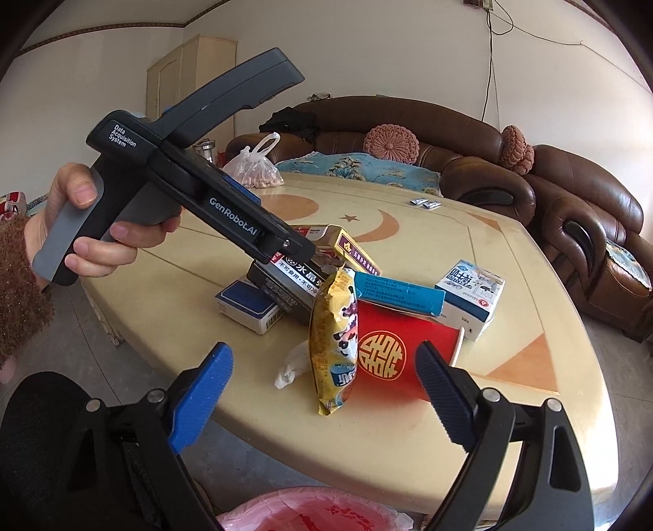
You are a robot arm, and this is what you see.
(1) How far into the scene is the yellow snack packet @ <332, 327>, counting from the camera?
Solution: The camera is 13.1 cm from the yellow snack packet @ <332, 327>.
(2) Let me know whether the yellow snack packet @ <332, 327> exceeds 6 cm in width. Write 1 for yes and 0 for no.
Solution: 0
(3) Say which is more distant from the camera: the crumpled tissue @ <293, 363> or the red paper cup @ <391, 351>.
Solution: I think the crumpled tissue.
(4) Tell me the distance from the camera to the blue box @ <395, 291>.
Solution: Somewhere near 15.5 cm.
